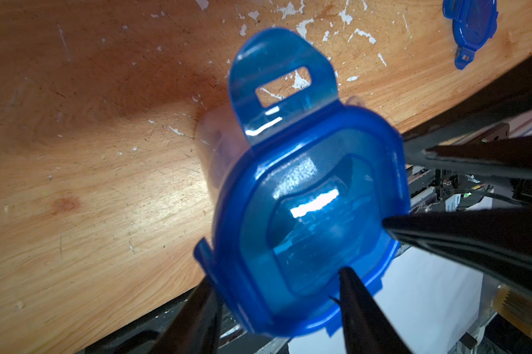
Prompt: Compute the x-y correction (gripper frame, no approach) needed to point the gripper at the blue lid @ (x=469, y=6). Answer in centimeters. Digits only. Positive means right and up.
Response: [24.5, 10.5]

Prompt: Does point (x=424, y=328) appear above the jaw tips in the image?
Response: no

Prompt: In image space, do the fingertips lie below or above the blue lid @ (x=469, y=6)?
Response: below

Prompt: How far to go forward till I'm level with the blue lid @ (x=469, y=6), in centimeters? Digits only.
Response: 28.8

